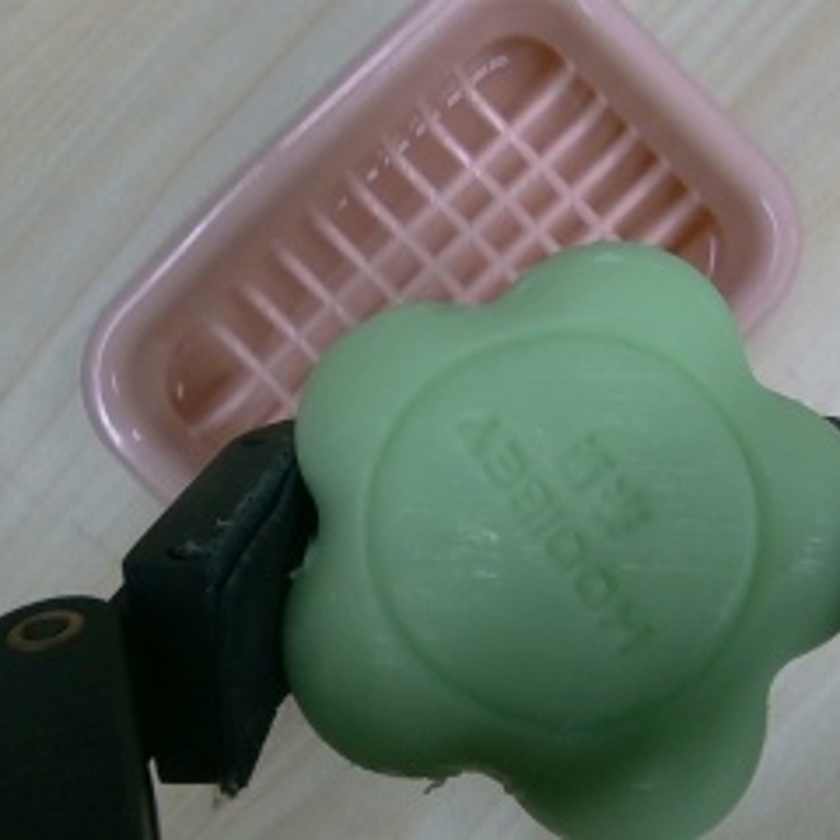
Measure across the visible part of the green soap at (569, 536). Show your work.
Actual size ≈ 5.4 cm
Opposite edges: (489, 771), (667, 255)
Size in the image = √((667 − 489)² + (771 − 255)²) = 546 px
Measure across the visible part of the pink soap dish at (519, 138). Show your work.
Actual size ≈ 11.7 cm
Opposite edges: (110, 305), (731, 122)
Size in the image = √((731 − 110)² + (305 − 122)²) = 647 px
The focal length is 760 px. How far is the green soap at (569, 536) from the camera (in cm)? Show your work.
Distance = focal length × actual size / size in the image = 760 × 5.4 / 546 = 7.5 cm
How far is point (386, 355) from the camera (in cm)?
7.6
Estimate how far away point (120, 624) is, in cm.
6.5
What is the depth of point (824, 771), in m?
0.17
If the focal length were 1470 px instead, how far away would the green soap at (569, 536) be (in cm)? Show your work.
Distance = focal length × actual size / size in the image = 1470 × 5.4 / 546 = 14.5 cm
